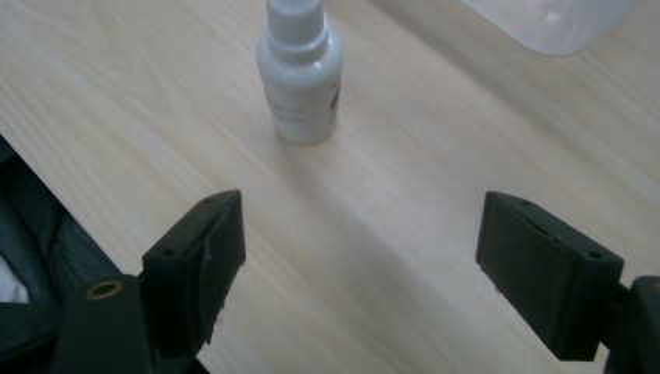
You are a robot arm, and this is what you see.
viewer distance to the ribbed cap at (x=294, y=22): 0.097 metres
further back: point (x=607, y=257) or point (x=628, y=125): point (x=628, y=125)
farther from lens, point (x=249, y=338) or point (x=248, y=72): point (x=248, y=72)
